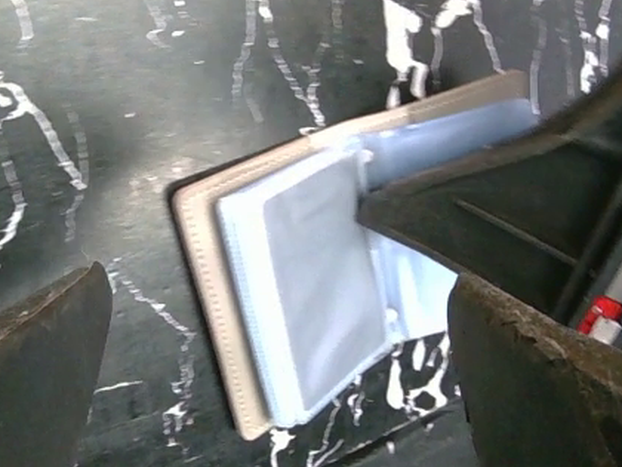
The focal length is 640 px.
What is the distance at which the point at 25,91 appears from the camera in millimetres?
175

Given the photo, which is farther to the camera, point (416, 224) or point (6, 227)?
point (416, 224)

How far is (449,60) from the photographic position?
0.269 meters

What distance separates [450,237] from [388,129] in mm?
50

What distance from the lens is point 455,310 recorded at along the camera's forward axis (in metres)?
0.142

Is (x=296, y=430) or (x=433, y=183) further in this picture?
(x=296, y=430)

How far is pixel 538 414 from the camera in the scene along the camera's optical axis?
9.8 cm

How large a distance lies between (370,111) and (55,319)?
0.165 metres

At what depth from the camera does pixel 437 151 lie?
9.97 inches

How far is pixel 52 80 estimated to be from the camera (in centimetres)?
17.8

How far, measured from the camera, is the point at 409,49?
255mm

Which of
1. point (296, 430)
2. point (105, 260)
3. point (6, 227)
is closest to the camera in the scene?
point (6, 227)

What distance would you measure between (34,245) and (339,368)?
0.419ft

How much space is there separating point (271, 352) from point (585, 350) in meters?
0.152

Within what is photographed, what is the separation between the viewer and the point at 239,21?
0.681 ft

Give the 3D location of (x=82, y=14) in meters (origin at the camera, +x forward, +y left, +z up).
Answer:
(0.178, 0.066, 0.063)

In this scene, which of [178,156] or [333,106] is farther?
[333,106]

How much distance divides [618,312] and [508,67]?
0.134m

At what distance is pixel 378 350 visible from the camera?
0.900ft

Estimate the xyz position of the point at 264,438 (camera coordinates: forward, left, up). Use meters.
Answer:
(0.262, 0.019, -0.082)

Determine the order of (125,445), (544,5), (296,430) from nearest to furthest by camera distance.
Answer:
(125,445) < (296,430) < (544,5)

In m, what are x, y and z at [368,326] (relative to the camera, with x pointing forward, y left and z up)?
(0.264, -0.023, -0.038)

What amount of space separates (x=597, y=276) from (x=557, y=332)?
11.1cm
